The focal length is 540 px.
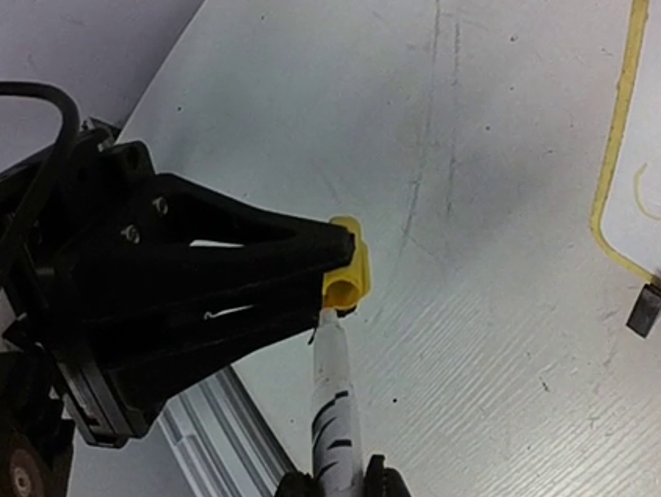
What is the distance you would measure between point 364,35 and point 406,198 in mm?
141

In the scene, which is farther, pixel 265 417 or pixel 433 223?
pixel 265 417

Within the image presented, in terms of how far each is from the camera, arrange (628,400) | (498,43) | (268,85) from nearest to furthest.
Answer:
(628,400) → (498,43) → (268,85)

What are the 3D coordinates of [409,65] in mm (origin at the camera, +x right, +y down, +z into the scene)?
(57, -132, 372)

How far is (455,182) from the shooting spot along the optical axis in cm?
33.9

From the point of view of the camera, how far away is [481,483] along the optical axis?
0.301 metres

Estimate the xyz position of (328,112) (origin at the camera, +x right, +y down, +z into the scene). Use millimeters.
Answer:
(-2, -106, 411)

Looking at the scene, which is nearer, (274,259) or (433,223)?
(274,259)

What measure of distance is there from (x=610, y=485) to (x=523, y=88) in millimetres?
245

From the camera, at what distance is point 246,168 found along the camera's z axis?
1.500ft

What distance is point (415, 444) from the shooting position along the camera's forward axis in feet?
1.088

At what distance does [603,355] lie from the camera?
270 mm

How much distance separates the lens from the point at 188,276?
0.475ft

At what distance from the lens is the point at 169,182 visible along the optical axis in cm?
18.4

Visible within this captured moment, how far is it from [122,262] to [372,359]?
245 millimetres

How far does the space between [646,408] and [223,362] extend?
0.230 meters

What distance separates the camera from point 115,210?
0.168 meters

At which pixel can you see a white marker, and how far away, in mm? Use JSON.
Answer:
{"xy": [337, 435], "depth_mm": 100}
